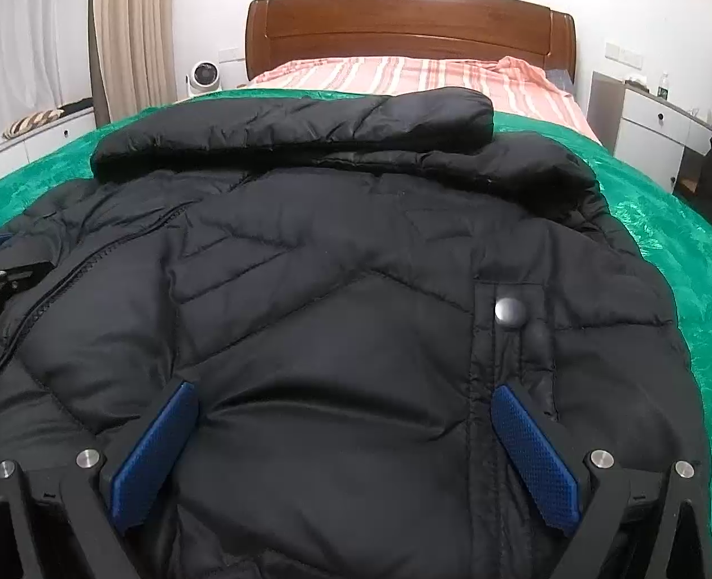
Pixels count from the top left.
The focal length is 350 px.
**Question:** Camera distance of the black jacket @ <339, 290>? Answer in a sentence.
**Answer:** That's 13.9 cm.

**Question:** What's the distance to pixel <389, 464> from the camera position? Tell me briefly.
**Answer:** 8.9 cm from the camera.

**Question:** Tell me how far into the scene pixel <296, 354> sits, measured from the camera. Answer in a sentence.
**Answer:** Pixel <296, 354> sits about 11.3 cm away.

